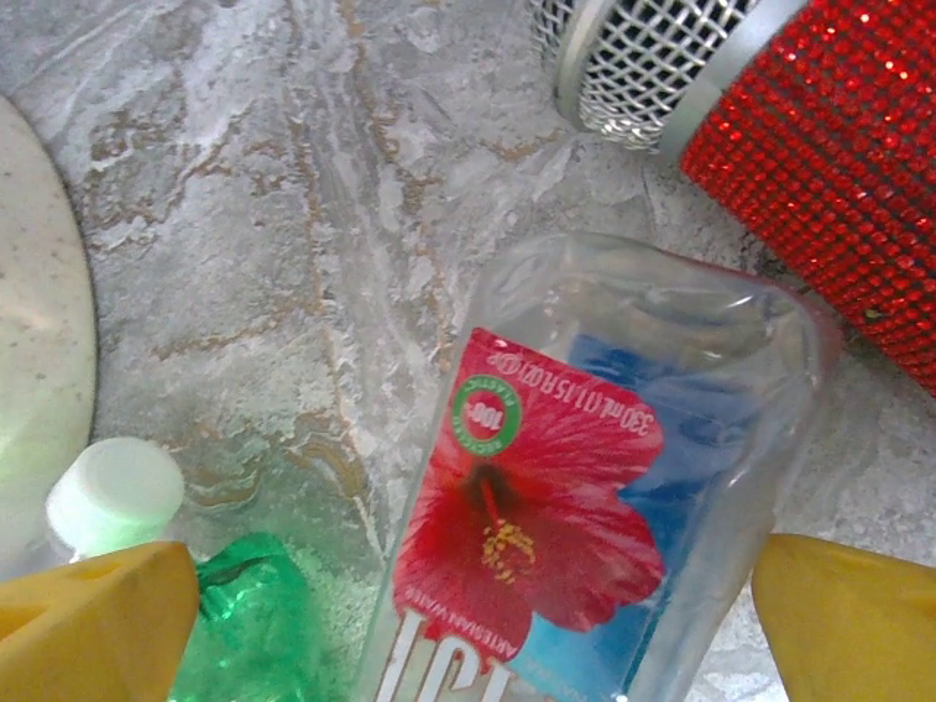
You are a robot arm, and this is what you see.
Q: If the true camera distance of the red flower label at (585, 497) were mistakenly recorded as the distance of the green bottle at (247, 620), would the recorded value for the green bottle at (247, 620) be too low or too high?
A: Too low
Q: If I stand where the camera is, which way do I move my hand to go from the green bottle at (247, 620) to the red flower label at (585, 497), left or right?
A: Right
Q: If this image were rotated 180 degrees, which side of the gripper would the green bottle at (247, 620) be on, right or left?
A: Right
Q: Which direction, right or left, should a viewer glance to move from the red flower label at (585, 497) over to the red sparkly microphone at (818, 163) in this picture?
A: Right
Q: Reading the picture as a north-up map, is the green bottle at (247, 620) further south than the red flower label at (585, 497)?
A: Yes
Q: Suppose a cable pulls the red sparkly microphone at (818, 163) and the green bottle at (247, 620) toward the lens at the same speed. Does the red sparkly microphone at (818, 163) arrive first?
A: Yes
